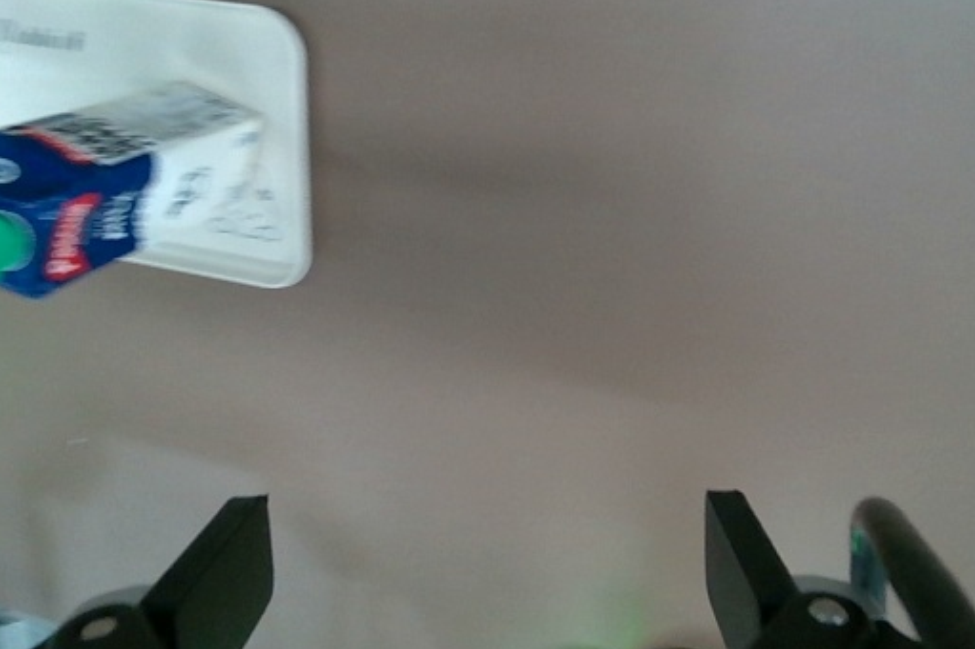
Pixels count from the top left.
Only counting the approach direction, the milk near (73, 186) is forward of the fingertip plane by 24 cm.
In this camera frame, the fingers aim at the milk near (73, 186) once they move up.
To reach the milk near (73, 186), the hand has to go left.
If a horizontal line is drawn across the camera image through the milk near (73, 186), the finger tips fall below it.
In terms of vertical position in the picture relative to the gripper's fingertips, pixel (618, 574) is further down.
